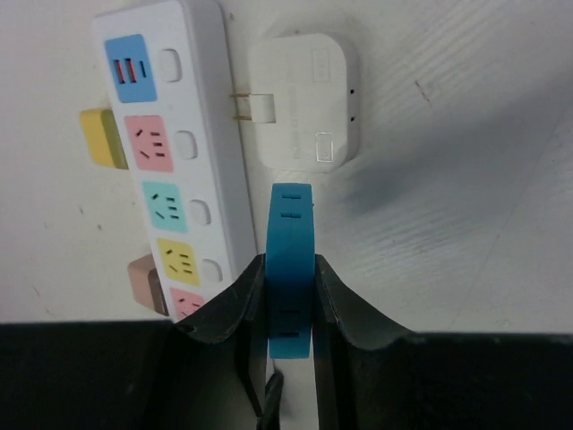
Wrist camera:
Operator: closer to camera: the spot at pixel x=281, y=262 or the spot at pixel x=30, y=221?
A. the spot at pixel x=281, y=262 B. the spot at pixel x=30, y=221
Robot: A. the spot at pixel x=281, y=262
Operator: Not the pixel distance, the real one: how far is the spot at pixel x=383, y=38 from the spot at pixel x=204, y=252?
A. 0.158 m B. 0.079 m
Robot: A. 0.158 m
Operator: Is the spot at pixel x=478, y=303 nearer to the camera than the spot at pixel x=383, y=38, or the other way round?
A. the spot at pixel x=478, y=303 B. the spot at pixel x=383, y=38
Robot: B. the spot at pixel x=383, y=38
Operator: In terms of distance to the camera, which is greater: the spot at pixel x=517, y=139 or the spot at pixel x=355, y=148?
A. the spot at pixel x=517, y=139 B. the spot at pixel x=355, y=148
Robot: B. the spot at pixel x=355, y=148
